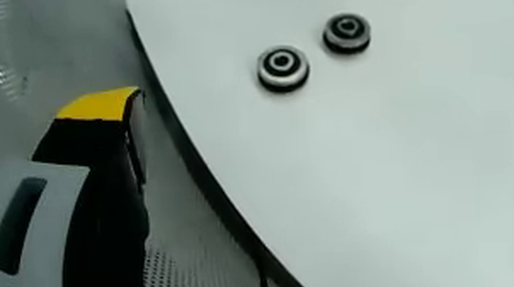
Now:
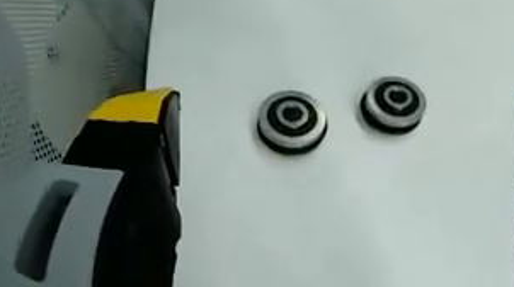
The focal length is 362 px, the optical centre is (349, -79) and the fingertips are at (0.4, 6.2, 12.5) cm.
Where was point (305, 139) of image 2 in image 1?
[296, 76]
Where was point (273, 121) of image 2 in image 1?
[269, 69]
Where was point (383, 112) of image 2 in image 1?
[341, 39]
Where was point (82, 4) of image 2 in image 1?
[78, 50]
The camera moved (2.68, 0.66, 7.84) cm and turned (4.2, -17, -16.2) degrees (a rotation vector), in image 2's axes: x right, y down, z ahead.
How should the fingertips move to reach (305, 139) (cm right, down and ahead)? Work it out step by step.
In image 1: (296, 76)
Lens distortion: noticeable, but triangulation still works here
Without the rotation = (296, 76) rotated by (-4.2, 17, 16.2) degrees = (357, 99)
Disparity in x = 357 − 305 = 52 px
Pixels from centre = 357 − 349 = 8 px
Depth = (focal length × move right − pixels from centre × move ahead) / disparity = (362 × 2.68 − 8 × 7.84) / 52 = (970.16 − 62.72) / 52 = 907.44 / 52 = 17.5 cm
Right of the camera ≈ -2.4 cm
Down from the camera ≈ 12.3 cm
From the fingertips = (right, down, depth) − fingertips = (-2.4, 12.3, 17.5) − (0.4, 6.2, 12.5) = (-2.8, 6.1, 5.0) cm
Would the fingertips close on that exact spot? no
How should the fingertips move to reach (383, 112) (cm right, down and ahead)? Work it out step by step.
In image 1: (341, 39)
Lens distortion: too large to triangulate
Depth ≈ 20.9 cm
Right of the camera ≈ 2.2 cm
Down from the camera ≈ 12.4 cm
From the fingertips = (right, down, depth) − fingertips = (2.2, 12.4, 20.9) − (0.4, 6.2, 12.5) = (1.8, 6.2, 8.4) cm
Would the fingertips close on that exact spot? no
